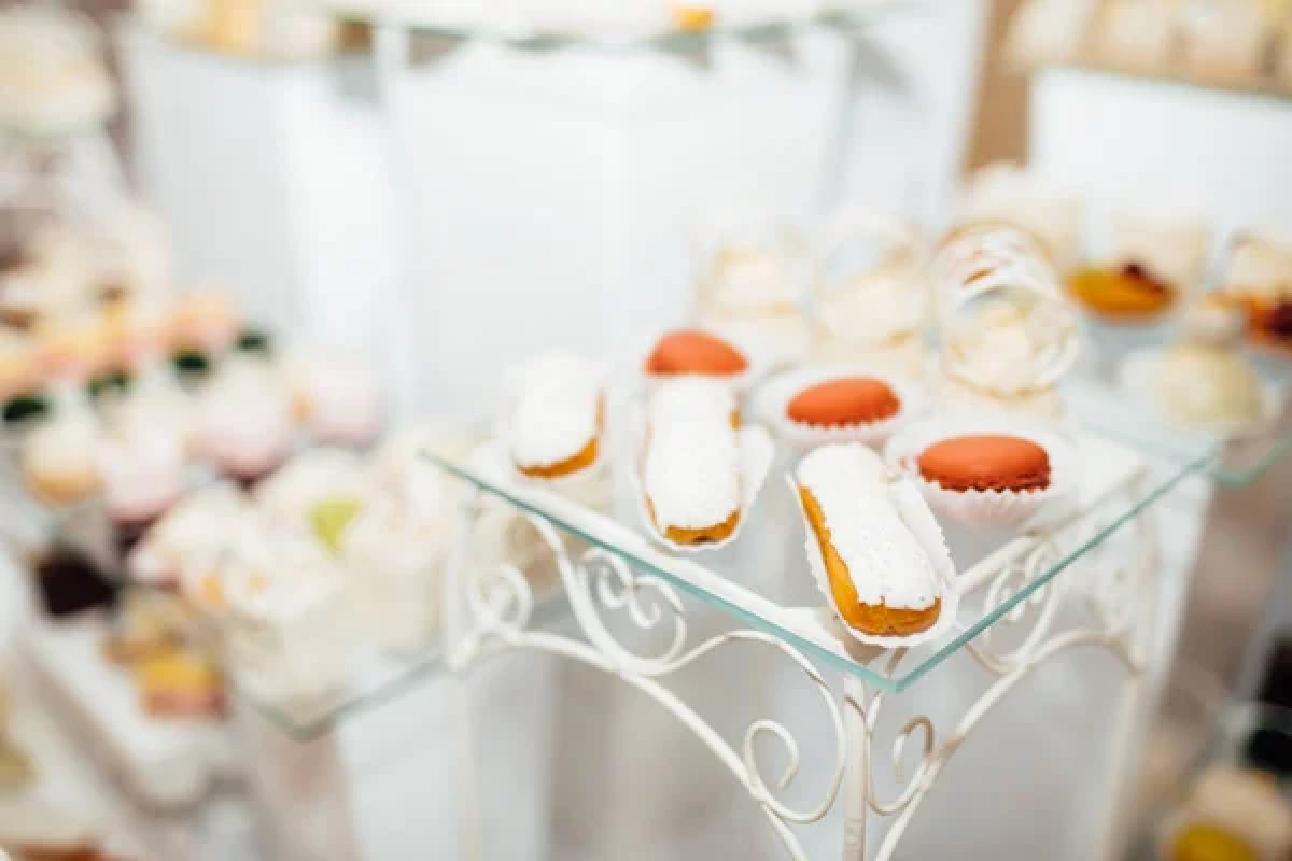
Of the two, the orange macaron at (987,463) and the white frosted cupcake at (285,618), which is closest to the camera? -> Looks like the orange macaron.
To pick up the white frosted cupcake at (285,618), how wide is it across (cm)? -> 5.6 cm
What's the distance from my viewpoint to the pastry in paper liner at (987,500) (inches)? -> Close to 24.8 in.
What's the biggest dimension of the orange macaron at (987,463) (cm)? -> About 4.6 cm.
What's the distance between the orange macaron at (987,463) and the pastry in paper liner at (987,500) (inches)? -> Approximately 0.5 in.
